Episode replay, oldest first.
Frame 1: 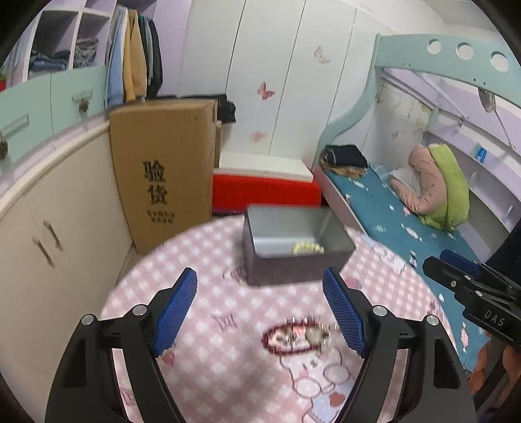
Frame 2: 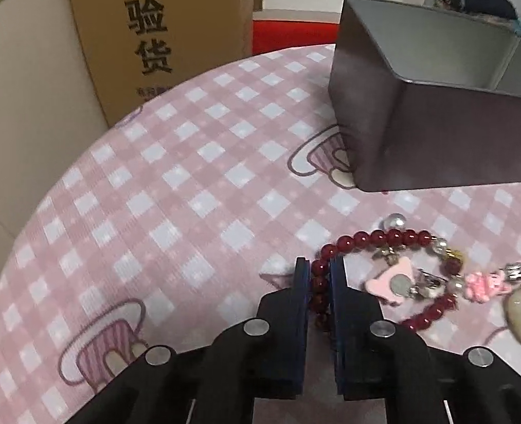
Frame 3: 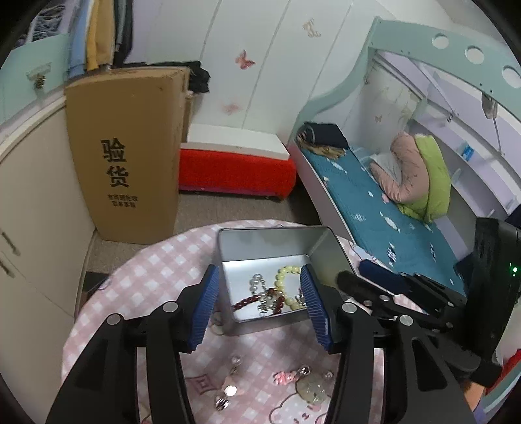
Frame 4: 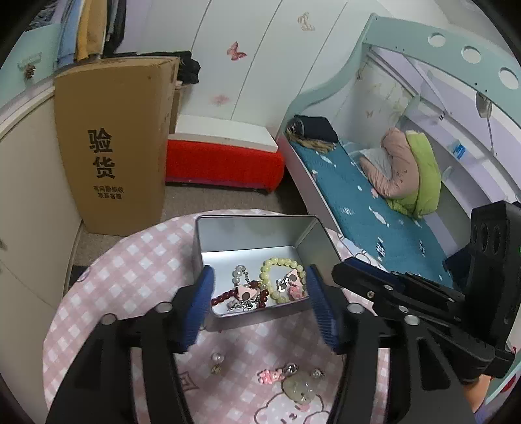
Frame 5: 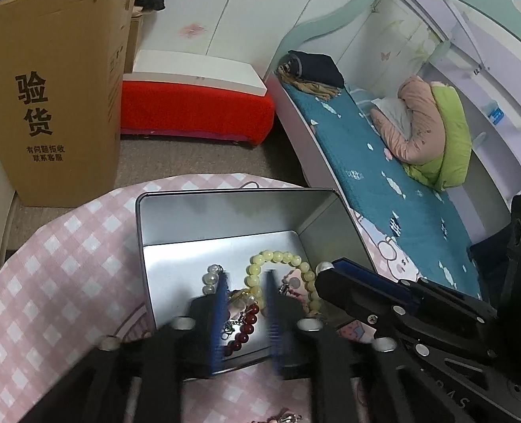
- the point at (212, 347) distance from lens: 6.6cm
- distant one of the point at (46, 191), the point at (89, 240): the point at (46, 191)
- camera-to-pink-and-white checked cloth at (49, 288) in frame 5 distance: 11.8cm
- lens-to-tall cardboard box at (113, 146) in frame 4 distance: 54.6cm
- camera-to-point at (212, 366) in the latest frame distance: 5.9cm
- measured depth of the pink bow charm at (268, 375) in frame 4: 15.5cm
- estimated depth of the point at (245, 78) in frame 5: 109.6cm
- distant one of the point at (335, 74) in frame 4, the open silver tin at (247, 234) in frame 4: the point at (335, 74) in frame 4
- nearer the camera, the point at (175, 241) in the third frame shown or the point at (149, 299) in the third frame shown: the point at (149, 299) in the third frame shown
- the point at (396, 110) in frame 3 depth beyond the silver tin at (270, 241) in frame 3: 111.7cm
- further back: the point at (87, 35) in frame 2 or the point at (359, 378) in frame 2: the point at (87, 35) in frame 2
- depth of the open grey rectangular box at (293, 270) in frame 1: 25.1cm
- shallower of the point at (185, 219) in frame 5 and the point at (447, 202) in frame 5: the point at (185, 219) in frame 5
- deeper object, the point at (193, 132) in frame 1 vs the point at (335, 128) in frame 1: the point at (335, 128) in frame 1
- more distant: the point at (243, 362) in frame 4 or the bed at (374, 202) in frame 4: the bed at (374, 202) in frame 4
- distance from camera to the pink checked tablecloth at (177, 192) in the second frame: 15.9cm
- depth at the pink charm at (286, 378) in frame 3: 16.3cm
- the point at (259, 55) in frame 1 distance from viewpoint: 104.4cm
